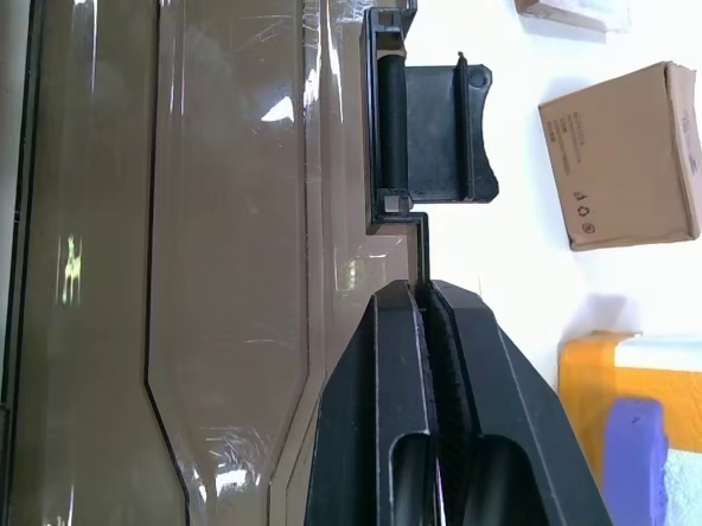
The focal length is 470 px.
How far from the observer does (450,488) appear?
6.5 centimetres

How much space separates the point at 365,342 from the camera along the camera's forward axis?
74mm

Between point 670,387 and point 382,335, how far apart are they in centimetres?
25.6

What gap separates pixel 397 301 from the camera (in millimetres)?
82

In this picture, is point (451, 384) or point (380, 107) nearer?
point (451, 384)

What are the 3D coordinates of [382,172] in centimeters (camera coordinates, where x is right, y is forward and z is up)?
(0.7, 10.1, 1.9)

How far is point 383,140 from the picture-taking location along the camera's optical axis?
0.100m

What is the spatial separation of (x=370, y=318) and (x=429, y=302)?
0.037 ft

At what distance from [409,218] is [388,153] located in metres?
0.015

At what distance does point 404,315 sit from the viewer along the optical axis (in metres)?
0.076

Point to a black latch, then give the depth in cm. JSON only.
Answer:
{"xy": [428, 133], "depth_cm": 10.0}

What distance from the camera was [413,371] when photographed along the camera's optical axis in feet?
0.213

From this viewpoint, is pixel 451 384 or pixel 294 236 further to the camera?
pixel 294 236

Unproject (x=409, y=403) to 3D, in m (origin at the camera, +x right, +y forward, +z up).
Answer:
(0.008, 0.061, -0.018)

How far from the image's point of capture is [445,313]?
2.95 inches

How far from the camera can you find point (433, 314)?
0.079m

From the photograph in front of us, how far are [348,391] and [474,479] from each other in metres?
0.020
